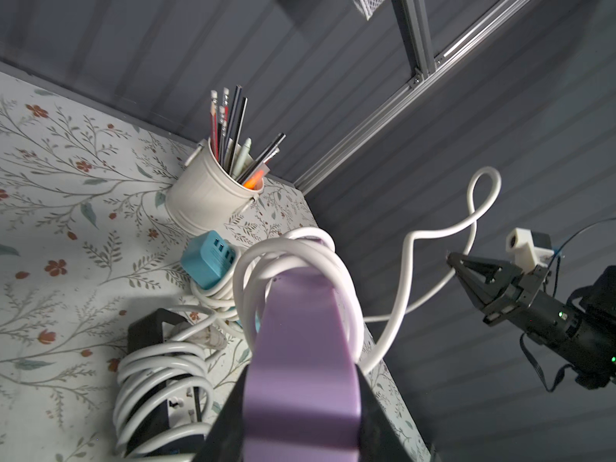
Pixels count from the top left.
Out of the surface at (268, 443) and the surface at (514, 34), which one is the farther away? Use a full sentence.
As for the surface at (268, 443) and the surface at (514, 34), the farther away is the surface at (514, 34).
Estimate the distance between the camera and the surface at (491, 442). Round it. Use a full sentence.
Looking through the camera, the surface at (491, 442) is about 0.57 m away.
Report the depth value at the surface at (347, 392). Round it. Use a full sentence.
The scene depth at the surface at (347, 392) is 0.07 m.
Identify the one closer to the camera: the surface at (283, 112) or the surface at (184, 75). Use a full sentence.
Checking the surface at (283, 112) against the surface at (184, 75), the one with less depth is the surface at (184, 75).
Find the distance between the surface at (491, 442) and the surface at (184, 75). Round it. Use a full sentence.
A string stretched from the surface at (491, 442) to the surface at (184, 75) would measure 0.91 m.
